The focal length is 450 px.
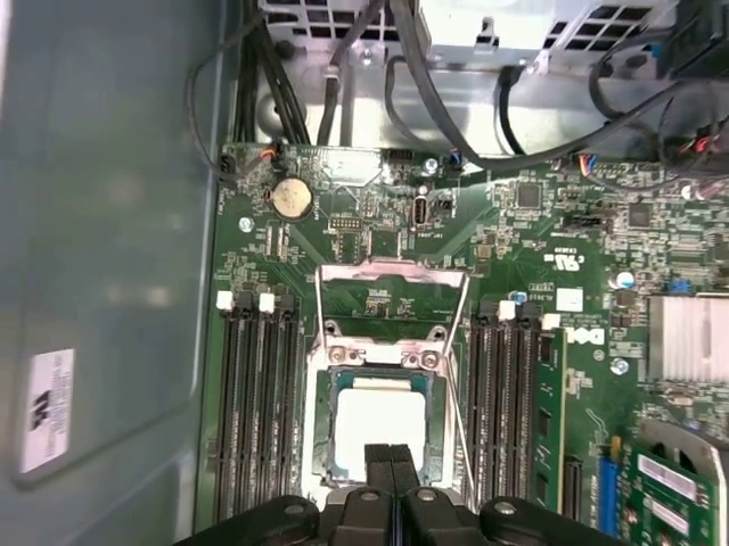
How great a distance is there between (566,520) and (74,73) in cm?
16.5

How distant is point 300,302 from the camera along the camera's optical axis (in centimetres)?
23.2

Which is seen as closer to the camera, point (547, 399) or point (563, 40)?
point (547, 399)

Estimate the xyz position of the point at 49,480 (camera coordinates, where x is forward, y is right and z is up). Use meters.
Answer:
(0.122, -0.086, -0.056)

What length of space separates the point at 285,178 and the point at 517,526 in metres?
0.186

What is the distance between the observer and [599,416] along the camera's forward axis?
22.7 cm

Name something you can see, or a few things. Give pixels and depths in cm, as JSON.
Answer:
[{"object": "socket", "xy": [321, 432], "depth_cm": 22.6}, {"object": "cpu", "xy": [382, 424], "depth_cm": 21.9}, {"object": "motherboard", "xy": [535, 262], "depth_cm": 23.3}]

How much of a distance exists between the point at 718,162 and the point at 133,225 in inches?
10.90

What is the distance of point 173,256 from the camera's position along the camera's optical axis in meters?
0.194

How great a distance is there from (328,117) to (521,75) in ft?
0.366

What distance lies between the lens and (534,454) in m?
0.219

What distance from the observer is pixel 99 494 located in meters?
0.147

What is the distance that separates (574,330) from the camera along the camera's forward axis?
230 millimetres

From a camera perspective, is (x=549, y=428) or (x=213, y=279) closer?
(x=549, y=428)

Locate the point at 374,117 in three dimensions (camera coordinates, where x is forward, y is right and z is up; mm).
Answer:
(252, 7, 90)

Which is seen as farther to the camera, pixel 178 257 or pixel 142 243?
pixel 178 257

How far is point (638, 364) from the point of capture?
22.8 cm

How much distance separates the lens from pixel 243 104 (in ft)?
0.833
